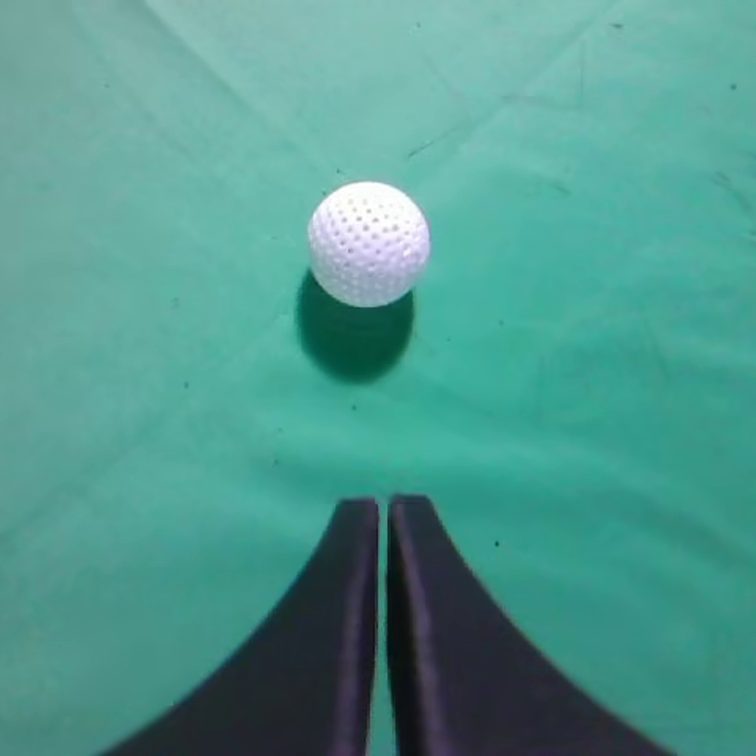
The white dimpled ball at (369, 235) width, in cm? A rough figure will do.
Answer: 4
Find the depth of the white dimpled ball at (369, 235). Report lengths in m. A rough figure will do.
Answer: 0.23
